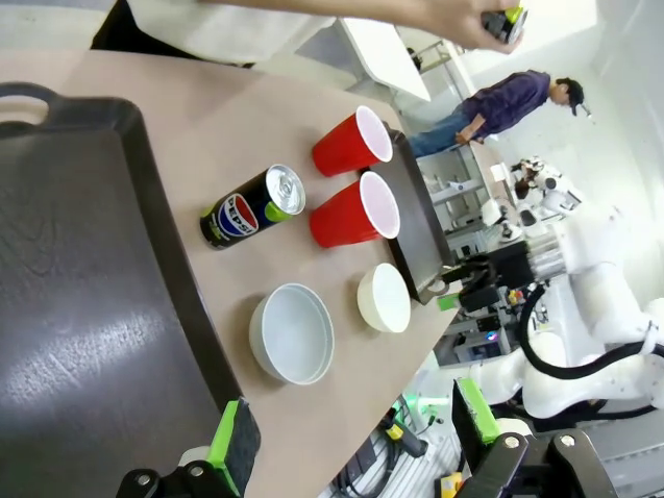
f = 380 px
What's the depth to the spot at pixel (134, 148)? 334mm
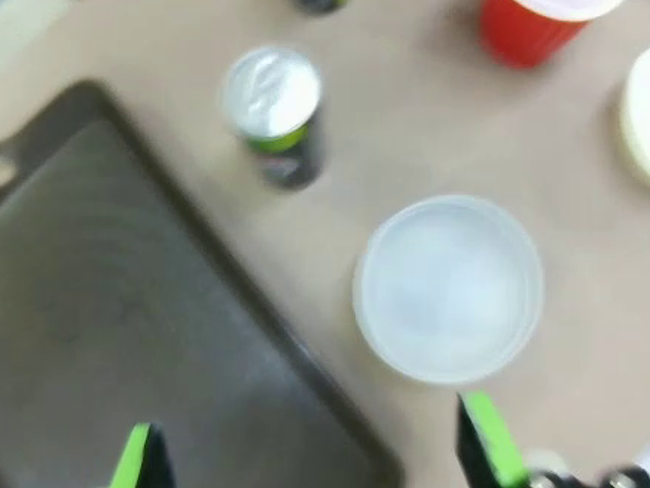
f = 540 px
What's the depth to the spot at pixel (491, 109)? 375mm
